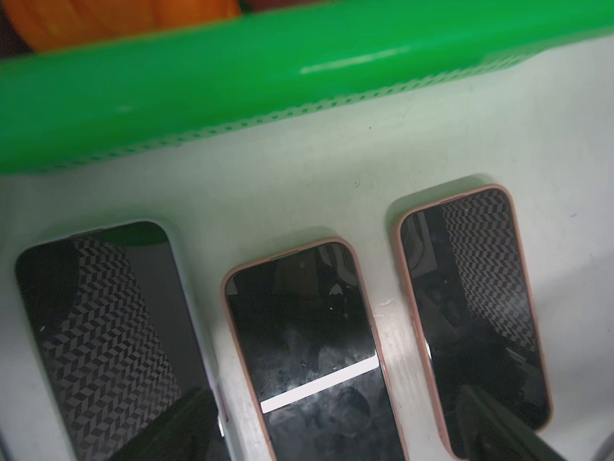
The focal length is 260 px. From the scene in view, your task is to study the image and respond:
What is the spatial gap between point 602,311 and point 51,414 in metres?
0.34

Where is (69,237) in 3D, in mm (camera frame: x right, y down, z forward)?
(-115, 3, 124)

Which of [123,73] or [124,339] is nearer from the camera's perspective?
[123,73]

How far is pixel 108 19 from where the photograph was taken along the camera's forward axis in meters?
0.07

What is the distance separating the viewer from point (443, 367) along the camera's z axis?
15.2 cm

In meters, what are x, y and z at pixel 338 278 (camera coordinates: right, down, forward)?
(0.017, 0.025, 0.143)

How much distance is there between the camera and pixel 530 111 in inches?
6.49

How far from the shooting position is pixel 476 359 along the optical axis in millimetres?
156

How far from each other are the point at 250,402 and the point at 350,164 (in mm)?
139

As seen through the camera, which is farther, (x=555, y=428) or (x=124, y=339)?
(x=555, y=428)

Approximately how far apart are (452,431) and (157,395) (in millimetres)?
168

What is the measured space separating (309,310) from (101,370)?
10.7 centimetres

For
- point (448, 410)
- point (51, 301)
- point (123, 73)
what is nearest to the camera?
point (123, 73)

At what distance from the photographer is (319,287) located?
141 mm

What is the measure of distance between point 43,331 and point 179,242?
72 millimetres

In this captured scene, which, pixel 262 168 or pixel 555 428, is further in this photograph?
pixel 555 428

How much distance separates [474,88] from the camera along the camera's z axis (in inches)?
6.29

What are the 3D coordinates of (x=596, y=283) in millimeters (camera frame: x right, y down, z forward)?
(195, 33, 173)

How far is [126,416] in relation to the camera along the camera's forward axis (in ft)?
0.42

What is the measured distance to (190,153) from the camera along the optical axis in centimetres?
13.8

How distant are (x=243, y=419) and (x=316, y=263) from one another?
0.301ft

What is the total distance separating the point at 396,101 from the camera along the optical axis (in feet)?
0.50

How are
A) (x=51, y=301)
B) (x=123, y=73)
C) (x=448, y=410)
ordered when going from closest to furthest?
1. (x=123, y=73)
2. (x=51, y=301)
3. (x=448, y=410)
